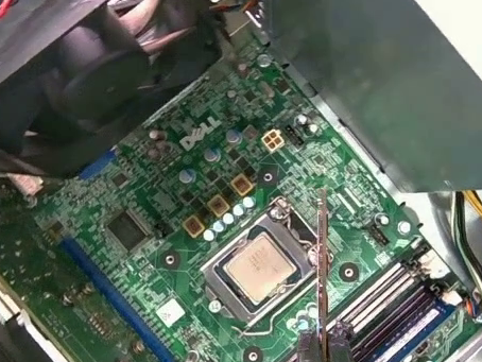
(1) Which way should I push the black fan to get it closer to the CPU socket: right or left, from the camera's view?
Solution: Right
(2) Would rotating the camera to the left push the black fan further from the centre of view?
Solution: No
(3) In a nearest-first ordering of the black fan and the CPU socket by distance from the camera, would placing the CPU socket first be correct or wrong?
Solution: Wrong
